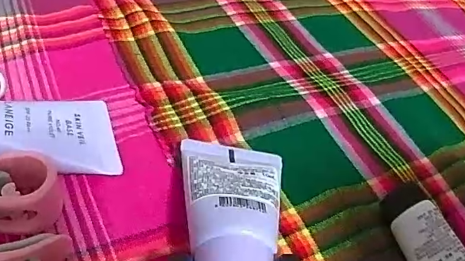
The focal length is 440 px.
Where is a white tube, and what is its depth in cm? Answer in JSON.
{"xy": [232, 187], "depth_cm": 13.9}
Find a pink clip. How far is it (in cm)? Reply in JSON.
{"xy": [12, 212], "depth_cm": 12.1}
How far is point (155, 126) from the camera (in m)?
0.17
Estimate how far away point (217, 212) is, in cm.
12.8
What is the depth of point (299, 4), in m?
0.26
